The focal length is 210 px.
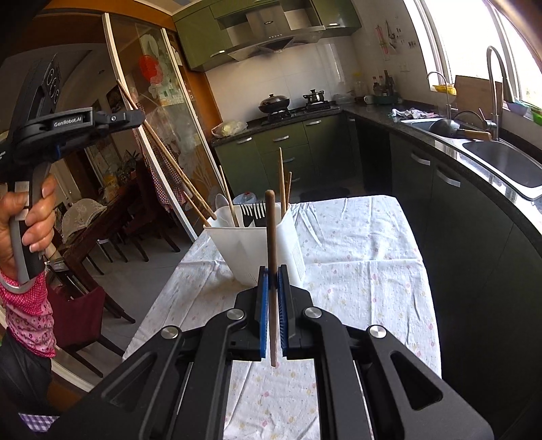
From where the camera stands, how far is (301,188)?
2.077 metres

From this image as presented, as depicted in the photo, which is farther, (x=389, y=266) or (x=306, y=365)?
(x=389, y=266)

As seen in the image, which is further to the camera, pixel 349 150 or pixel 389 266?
pixel 349 150

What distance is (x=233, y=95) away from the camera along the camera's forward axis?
2014 mm

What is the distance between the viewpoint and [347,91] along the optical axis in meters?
1.875

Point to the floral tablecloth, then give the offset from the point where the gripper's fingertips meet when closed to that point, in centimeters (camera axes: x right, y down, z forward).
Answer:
[356,254], offset (17.1, 2.4, 25.8)

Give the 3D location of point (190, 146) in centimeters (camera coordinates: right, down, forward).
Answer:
(-63.8, -62.9, 153.5)

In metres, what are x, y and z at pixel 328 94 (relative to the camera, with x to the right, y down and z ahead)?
(0.656, -1.422, 1.926)

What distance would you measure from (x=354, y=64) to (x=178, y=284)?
2548 millimetres

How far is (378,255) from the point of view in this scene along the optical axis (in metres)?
0.364

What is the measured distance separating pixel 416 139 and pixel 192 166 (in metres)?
1.484

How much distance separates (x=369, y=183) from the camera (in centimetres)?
151.3

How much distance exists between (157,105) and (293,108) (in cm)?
145.2

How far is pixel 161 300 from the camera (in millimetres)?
441

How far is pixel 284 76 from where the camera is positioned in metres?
1.856

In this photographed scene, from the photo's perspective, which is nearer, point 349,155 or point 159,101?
point 159,101

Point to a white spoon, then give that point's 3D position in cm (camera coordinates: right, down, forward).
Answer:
(222, 203), at (-8.5, -3.7, 37.3)

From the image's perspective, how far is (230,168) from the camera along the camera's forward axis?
199.4cm

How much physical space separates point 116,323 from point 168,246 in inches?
40.31

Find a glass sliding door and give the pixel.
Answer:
(163, 135)

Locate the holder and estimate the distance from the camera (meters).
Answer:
[251,247], 0.317 meters
